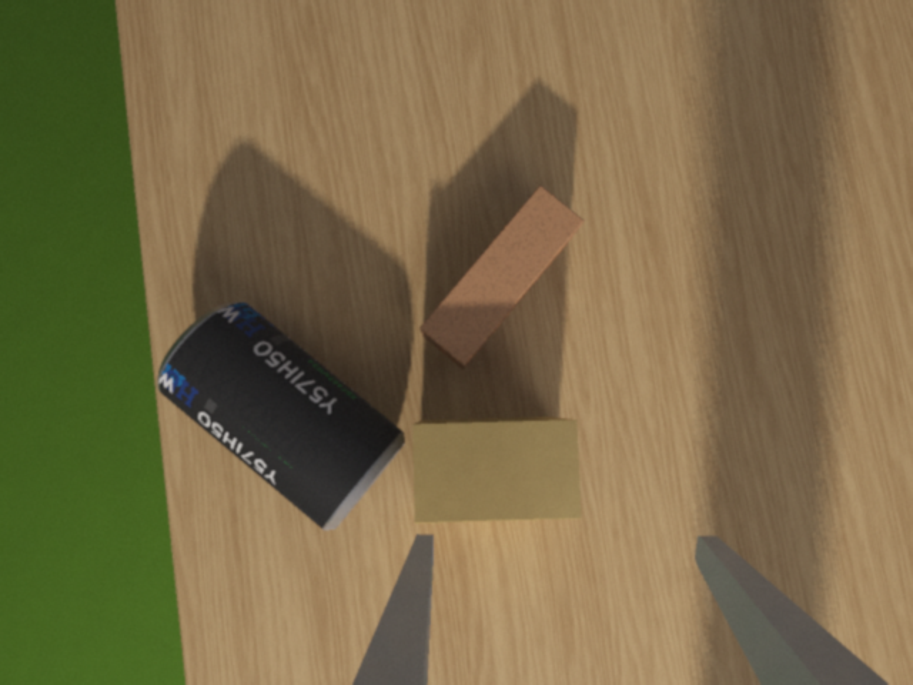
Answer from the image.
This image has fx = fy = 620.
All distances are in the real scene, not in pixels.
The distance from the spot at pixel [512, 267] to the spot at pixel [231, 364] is 6 inches.
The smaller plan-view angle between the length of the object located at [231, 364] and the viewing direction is 56°.
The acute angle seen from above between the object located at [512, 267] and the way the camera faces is 35°.
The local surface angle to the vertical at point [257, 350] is 52°.
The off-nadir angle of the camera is 6°.
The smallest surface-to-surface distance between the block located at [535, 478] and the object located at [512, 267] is 1 inch.
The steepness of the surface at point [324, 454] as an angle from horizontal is 5°.
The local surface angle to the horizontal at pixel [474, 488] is 0°.
